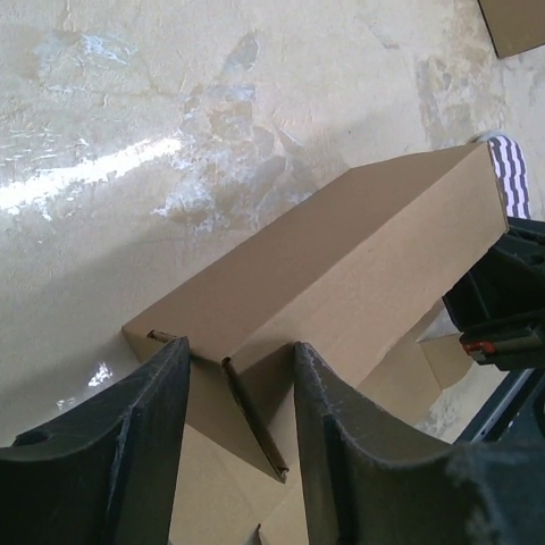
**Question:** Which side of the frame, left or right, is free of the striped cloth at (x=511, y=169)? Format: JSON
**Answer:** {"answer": "left"}

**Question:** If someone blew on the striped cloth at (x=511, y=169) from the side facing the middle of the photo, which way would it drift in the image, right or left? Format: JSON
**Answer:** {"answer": "right"}

